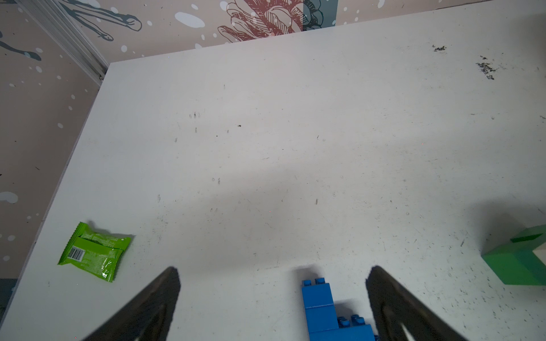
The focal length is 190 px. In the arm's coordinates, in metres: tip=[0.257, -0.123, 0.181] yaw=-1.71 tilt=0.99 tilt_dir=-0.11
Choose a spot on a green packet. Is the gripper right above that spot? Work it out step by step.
Green packet: at (93, 250)
Where the gripper would land: (278, 281)
Gap right in the image ≈ -0.253 m
Gap up in the image ≈ 0.035 m
Image right, in the arm's axes = (cos(yaw), sin(yaw)) = (cos(-1.71), sin(-1.71)) = (-0.139, -0.990)
Image up, in the arm's axes = (-sin(yaw), cos(yaw)) = (0.990, -0.139)
Move = gap right × image right + gap up × image up = -0.253 × (-0.139, -0.990) + 0.035 × (0.990, -0.139) = (0.070, 0.246) m
Target = tip + move = (0.257, -0.123) + (0.070, 0.246) = (0.327, 0.123) m
Length of the move = √(0.070² + 0.246²) = 0.256 m
Lined up (within 0.02 m)? 0.256 ≥ 0.02, so no
